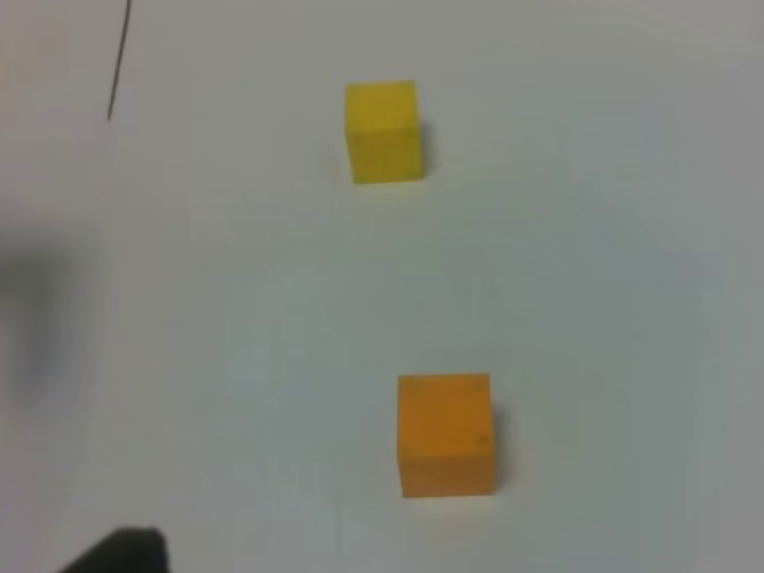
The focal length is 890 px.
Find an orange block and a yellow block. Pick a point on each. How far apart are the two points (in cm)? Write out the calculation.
Orange block: pixel (446, 432), depth: about 36.9 cm
Yellow block: pixel (381, 129), depth: about 48.8 cm
Difference across the image: about 15.9 cm
Depth difference = 48.8 - 36.9 = 11.9 cm
Straight-line distance = sqrt(difference across the image^2 + depth difference^2) = sqrt(15.9^2 + 11.9^2) = 19.9 cm
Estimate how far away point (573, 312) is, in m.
0.460
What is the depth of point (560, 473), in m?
0.402
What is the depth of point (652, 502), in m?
0.394
